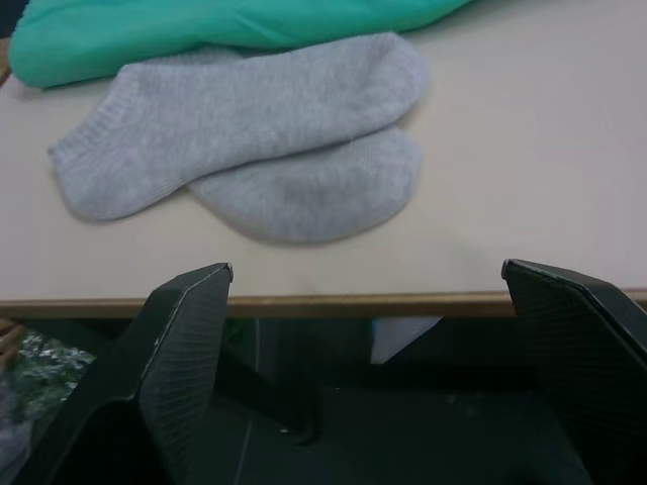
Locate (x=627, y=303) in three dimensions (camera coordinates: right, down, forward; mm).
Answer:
(53, 11, 68)

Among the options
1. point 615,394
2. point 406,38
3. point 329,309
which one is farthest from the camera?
point 406,38

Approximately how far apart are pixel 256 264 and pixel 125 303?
64 millimetres

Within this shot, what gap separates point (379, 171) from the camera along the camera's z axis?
166 millimetres

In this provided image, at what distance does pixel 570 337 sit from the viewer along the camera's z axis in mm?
74

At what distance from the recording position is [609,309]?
0.216 feet

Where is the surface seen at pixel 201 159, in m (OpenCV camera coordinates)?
(-0.061, -0.041, 0.198)

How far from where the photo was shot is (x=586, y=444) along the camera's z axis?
0.231 feet

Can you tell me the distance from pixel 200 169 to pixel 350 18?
0.397ft

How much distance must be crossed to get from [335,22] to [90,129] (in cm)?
15.7

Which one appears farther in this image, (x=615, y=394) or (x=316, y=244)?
(x=316, y=244)

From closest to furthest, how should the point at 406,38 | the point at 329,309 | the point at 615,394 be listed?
the point at 615,394 → the point at 329,309 → the point at 406,38

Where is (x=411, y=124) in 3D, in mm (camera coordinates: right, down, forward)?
(42, -56, 189)

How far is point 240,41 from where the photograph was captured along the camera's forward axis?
0.794ft

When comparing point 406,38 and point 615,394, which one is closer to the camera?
point 615,394

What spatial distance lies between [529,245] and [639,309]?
85 millimetres

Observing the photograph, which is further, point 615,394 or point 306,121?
point 306,121

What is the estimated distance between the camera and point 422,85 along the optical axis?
192 millimetres

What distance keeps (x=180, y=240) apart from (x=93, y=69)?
0.17 m

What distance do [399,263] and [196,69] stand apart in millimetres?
175

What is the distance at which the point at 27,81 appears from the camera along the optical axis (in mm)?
287

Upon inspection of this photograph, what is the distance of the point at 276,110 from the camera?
198mm

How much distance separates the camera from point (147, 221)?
0.674 feet
